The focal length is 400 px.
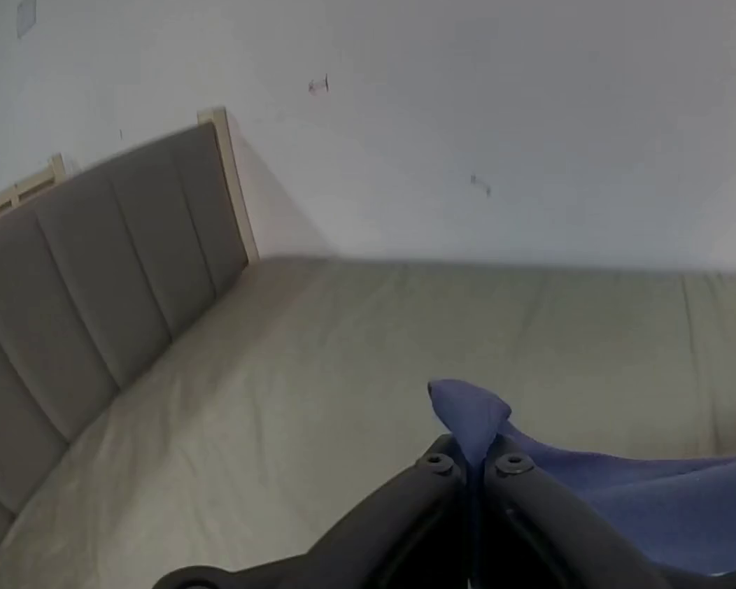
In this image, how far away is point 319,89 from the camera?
759 millimetres

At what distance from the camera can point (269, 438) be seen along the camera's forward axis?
0.50 metres

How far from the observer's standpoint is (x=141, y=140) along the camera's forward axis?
3.302 ft

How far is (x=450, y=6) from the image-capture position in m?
0.58

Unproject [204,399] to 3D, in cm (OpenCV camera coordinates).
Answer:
(-25.9, 16.0, 58.5)

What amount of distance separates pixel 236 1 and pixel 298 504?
945mm

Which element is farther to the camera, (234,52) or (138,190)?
(234,52)

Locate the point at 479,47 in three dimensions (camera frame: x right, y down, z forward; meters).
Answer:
(0.179, -0.446, 0.602)

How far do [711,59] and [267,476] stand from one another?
3.163 ft

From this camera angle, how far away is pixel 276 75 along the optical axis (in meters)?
0.78

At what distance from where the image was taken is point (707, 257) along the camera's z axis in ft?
2.04

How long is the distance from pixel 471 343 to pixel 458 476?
20.82 inches

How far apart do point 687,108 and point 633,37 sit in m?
0.17

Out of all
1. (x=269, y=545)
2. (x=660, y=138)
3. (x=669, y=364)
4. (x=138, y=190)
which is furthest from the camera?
(x=138, y=190)

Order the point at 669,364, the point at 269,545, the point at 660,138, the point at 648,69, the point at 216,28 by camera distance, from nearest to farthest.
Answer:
the point at 269,545 → the point at 669,364 → the point at 648,69 → the point at 660,138 → the point at 216,28

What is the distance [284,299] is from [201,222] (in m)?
0.26

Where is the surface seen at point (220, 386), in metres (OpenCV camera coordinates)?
(-0.239, 0.144, 0.606)

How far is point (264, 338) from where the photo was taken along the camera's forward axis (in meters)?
0.70

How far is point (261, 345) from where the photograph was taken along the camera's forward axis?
0.68 metres

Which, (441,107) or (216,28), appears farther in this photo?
(216,28)

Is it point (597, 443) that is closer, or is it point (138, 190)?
point (597, 443)

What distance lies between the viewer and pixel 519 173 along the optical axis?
0.70 meters

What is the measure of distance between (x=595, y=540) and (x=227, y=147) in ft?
3.28
